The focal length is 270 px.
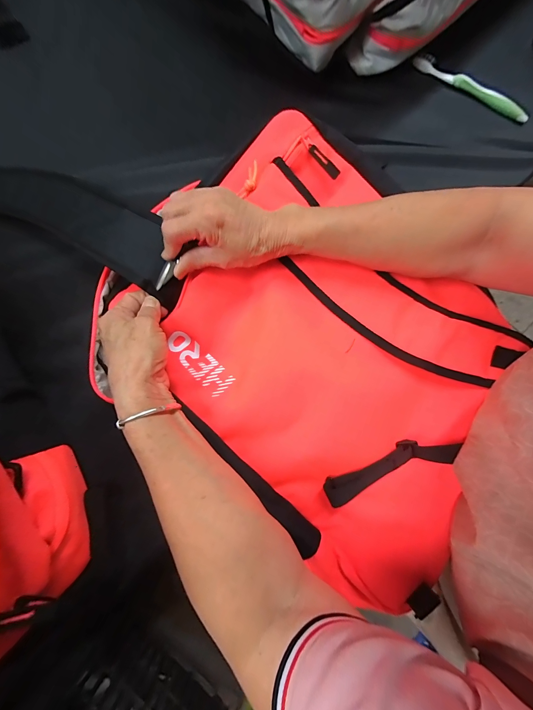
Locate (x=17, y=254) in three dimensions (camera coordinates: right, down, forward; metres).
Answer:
(-0.333, -0.135, 0.372)

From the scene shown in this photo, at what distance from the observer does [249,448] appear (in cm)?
28.9

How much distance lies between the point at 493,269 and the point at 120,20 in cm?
66.5

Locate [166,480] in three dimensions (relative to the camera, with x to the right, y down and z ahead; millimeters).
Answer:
(-78, 98, 210)

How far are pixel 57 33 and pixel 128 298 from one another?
547mm

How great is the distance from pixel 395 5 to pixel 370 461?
54.2cm

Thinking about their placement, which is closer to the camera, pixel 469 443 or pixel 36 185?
pixel 469 443

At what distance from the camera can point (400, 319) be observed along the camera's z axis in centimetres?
31.7

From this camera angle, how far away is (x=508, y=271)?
248 mm

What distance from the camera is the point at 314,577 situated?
0.722 feet

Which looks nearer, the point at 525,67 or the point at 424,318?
the point at 424,318

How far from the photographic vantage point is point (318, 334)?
31.8cm

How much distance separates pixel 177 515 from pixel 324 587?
0.134m

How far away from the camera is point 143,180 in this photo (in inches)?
15.23

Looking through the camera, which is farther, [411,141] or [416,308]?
[411,141]

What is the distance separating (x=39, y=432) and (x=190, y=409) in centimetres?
16.5

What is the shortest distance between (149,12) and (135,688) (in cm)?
109.6

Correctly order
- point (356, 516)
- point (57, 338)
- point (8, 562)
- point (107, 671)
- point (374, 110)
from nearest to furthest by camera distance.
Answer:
point (8, 562) < point (356, 516) < point (57, 338) < point (374, 110) < point (107, 671)

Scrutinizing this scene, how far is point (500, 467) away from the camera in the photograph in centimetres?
19.6

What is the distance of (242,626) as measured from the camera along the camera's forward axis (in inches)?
6.79

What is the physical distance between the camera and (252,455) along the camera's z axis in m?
0.290

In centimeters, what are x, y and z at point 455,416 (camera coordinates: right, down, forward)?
(21.1, 6.9, 28.9)

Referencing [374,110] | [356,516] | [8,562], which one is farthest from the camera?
[374,110]
